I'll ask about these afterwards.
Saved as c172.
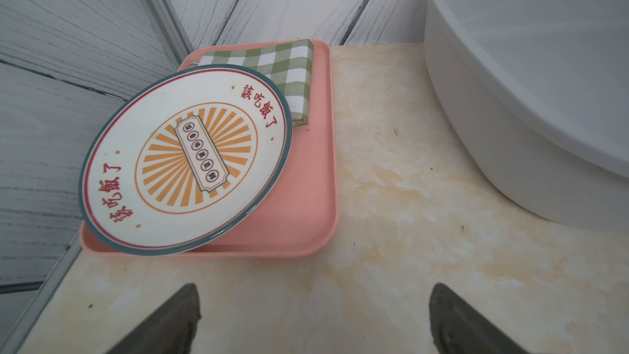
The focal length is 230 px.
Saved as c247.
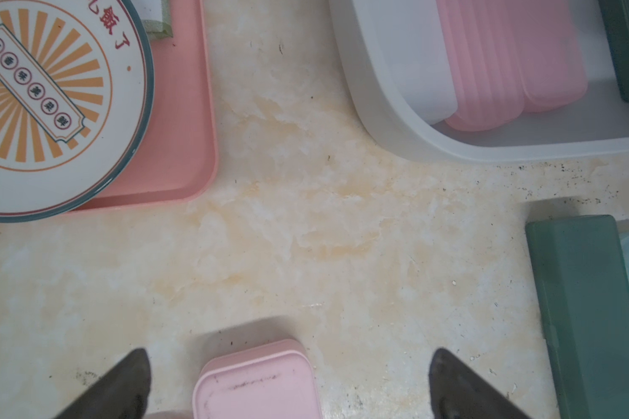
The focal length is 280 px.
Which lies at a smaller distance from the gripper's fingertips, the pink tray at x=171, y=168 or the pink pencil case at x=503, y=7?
pink tray
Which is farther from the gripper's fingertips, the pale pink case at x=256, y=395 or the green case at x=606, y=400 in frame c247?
green case
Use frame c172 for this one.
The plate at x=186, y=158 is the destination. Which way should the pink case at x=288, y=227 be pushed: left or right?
left
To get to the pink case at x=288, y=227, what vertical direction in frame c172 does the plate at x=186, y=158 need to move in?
down
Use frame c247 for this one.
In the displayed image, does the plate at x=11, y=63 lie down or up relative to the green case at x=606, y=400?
up
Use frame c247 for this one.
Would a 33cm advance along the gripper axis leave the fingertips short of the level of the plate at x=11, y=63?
no
